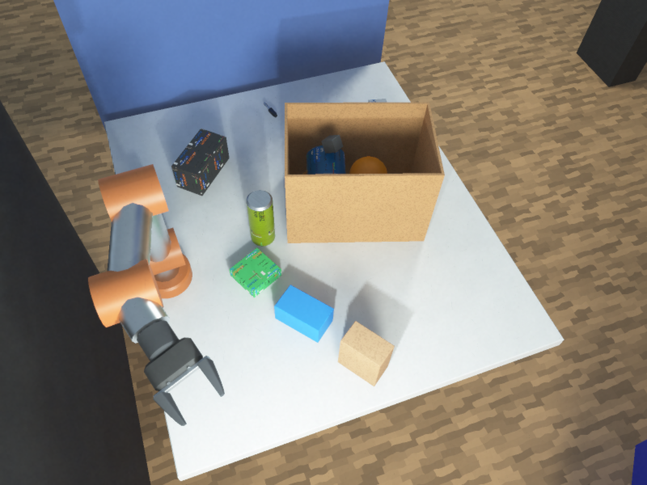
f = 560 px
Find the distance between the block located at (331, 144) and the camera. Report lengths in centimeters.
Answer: 114cm
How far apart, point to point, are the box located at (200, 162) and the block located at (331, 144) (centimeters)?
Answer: 31cm
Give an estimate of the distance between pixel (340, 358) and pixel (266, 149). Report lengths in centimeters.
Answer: 58cm
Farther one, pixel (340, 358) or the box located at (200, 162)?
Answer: The box located at (200, 162)
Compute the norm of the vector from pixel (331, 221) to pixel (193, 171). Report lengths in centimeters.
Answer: 33cm
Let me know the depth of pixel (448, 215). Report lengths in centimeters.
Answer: 128cm
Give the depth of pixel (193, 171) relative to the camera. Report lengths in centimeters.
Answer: 124cm
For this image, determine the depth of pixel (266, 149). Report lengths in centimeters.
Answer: 138cm
